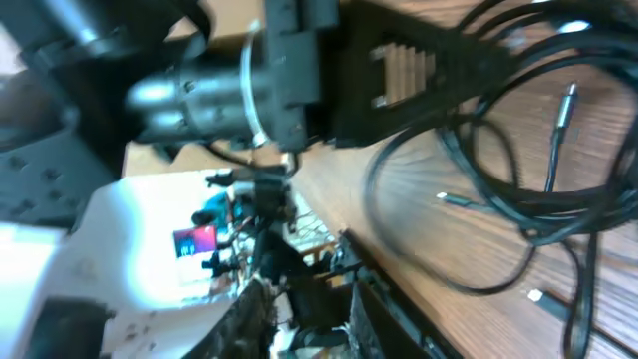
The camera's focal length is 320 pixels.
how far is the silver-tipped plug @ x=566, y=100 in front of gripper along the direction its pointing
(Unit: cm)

15.9 cm

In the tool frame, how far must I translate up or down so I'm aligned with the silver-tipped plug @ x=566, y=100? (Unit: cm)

up: 2.7 cm

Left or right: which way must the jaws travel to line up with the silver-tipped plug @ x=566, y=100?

right

